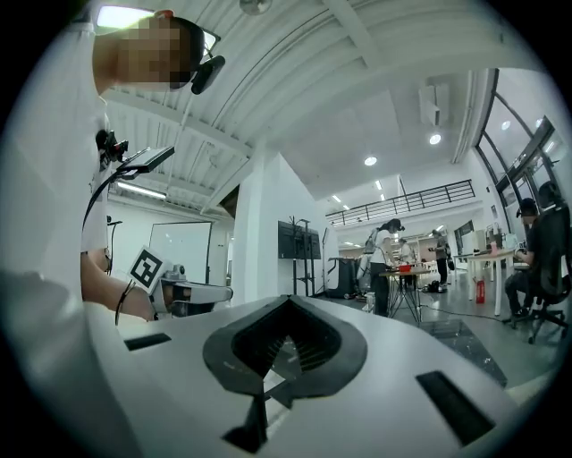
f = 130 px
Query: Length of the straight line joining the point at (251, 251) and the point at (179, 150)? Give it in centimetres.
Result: 204.8 centimetres
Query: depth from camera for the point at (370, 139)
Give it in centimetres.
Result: 416.9 centimetres
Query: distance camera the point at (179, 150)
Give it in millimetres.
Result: 1575 millimetres
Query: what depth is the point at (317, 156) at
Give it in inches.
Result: 209.7 inches
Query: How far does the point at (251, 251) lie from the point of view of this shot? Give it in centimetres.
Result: 117.8 centimetres
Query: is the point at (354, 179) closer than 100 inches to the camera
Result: no
